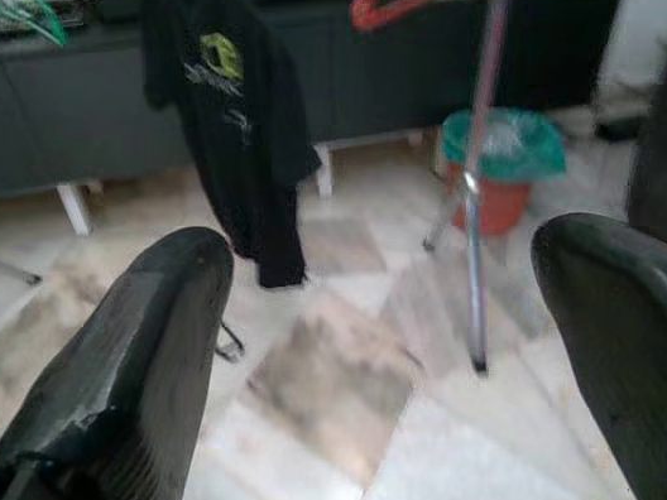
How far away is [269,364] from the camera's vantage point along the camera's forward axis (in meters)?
1.013

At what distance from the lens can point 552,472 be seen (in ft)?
2.762

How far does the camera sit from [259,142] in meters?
0.758

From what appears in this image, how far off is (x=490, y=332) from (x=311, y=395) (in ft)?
1.301

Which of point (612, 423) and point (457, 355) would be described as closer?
point (612, 423)

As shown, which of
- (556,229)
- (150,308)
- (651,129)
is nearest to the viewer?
(150,308)

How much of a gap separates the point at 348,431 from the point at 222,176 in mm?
502

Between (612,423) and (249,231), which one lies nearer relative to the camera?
(612,423)

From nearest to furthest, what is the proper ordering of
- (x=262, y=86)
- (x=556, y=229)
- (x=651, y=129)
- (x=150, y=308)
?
(x=150, y=308)
(x=556, y=229)
(x=262, y=86)
(x=651, y=129)

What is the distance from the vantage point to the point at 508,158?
114.5 centimetres

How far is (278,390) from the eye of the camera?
3.157 feet

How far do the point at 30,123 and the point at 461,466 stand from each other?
1139 mm

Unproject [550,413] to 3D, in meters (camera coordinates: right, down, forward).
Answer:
(0.386, 0.293, 0.918)

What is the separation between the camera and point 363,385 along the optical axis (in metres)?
0.967

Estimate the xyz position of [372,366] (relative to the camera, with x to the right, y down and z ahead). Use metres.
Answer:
(0.075, 0.231, 1.000)

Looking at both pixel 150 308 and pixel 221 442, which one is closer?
pixel 150 308

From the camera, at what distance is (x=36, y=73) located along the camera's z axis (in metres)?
1.055

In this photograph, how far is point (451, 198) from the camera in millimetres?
1024

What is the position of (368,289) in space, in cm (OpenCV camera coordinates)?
(7.9, 9.2, 117.0)

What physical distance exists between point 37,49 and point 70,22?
165 mm

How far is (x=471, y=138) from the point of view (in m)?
0.897

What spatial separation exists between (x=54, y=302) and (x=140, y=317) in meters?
1.287

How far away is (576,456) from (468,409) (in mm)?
184
